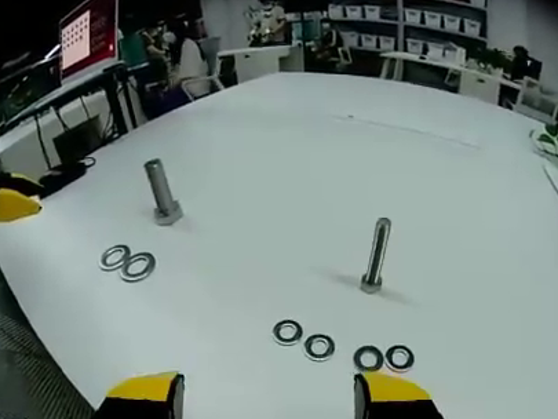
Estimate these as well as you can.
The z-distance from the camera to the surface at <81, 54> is 25.1 inches.
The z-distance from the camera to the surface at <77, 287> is 8.8 inches.
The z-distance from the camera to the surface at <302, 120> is 21.6 inches.
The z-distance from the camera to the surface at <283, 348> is 6.7 inches.
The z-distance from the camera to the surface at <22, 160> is 56.5 inches.
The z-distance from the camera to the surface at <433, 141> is 17.8 inches.
